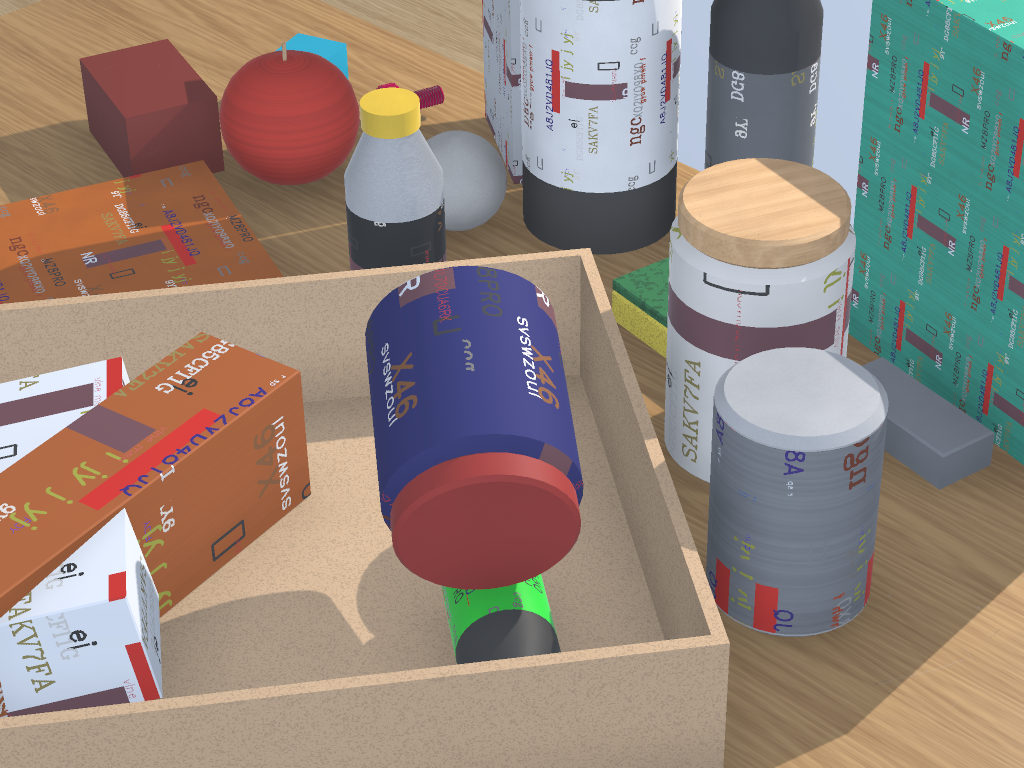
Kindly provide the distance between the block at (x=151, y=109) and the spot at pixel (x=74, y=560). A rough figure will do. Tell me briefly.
0.44 meters or so.
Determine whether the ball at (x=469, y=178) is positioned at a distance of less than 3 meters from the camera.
yes
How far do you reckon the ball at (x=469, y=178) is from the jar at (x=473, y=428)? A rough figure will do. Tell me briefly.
That's roughly 0.37 meters.
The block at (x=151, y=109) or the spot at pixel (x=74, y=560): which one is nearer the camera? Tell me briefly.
The spot at pixel (x=74, y=560) is nearer.
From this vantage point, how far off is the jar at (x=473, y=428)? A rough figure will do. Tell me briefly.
Roughly 0.89 meters.
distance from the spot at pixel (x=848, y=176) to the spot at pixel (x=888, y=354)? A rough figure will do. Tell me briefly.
Roughly 0.59 meters in a straight line.
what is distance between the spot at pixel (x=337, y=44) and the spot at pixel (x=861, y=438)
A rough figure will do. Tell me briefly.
About 0.58 meters, straight-line.
